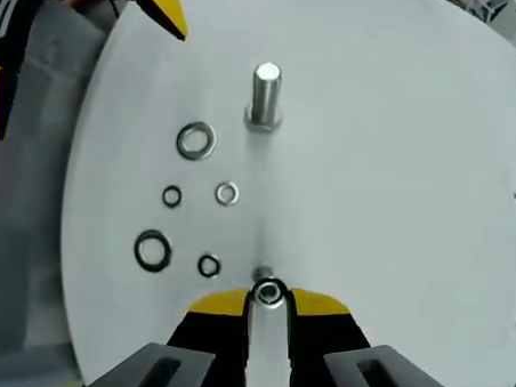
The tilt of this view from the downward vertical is 12 degrees.
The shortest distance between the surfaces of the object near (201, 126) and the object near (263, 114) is 2.9 cm.
